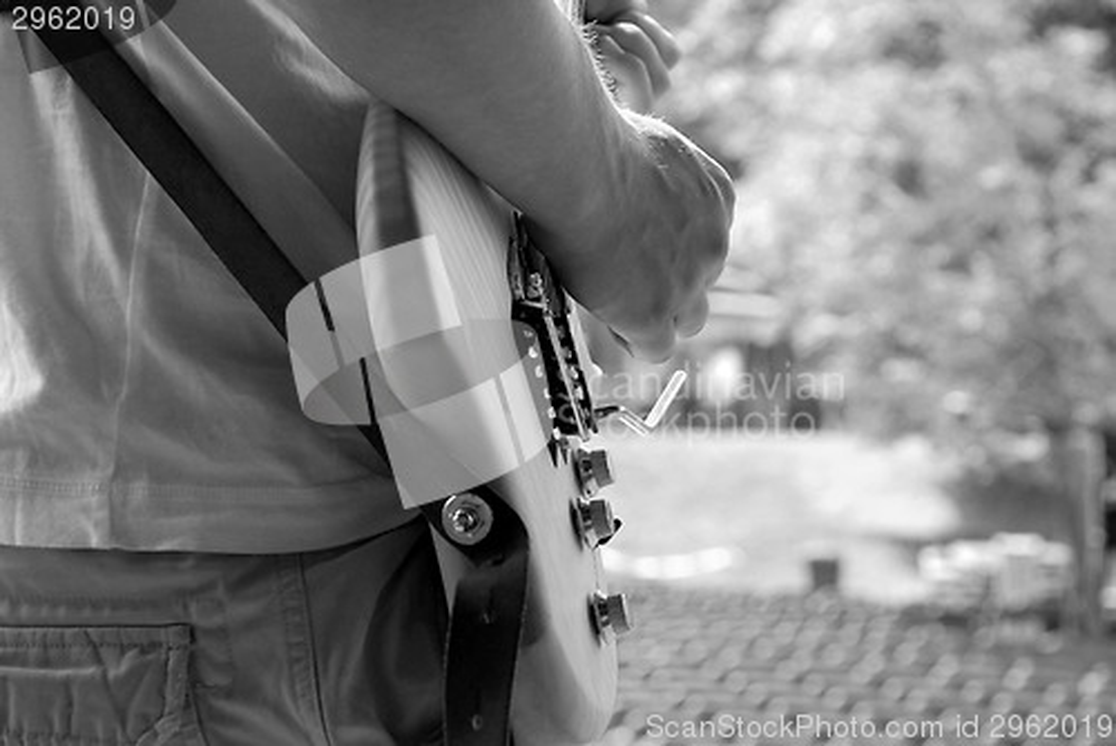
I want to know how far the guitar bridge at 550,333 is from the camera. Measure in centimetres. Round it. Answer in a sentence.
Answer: It's about 105 cm away.
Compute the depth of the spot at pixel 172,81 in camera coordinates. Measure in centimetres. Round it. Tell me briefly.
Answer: Estimated at 97 cm.
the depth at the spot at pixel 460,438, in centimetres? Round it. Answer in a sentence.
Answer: That's 91 cm.
